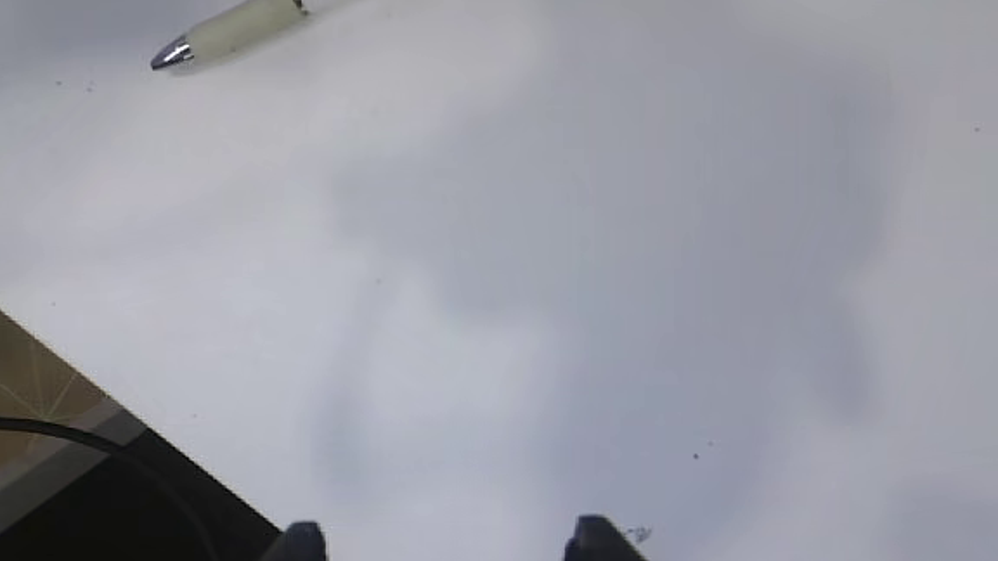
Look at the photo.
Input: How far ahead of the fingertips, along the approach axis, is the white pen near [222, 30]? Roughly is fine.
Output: about 20 centimetres
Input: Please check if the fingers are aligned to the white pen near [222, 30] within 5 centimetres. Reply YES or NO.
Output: NO
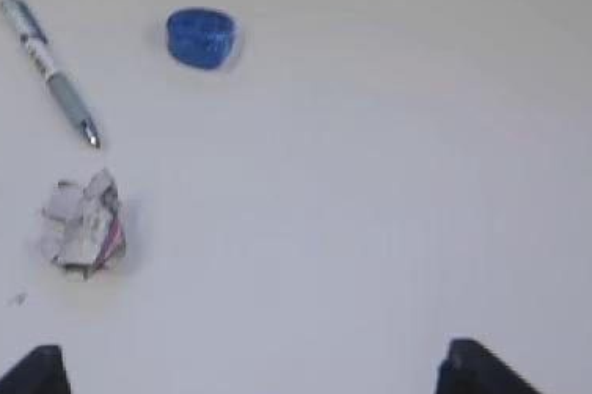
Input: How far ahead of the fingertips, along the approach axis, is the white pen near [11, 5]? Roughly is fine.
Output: about 38 centimetres
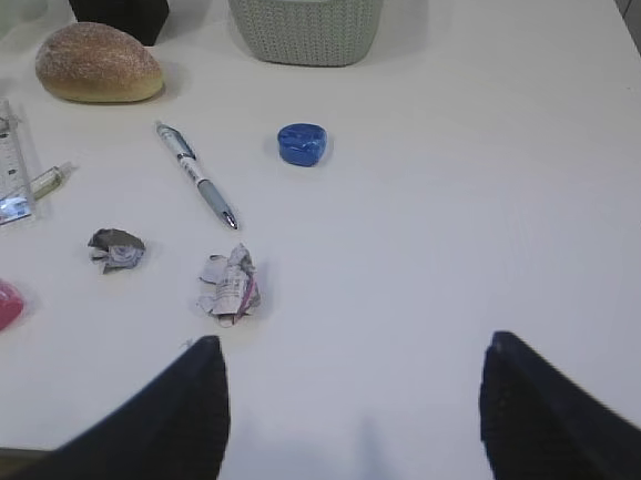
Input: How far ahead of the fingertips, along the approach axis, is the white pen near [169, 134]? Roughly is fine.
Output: about 37 centimetres
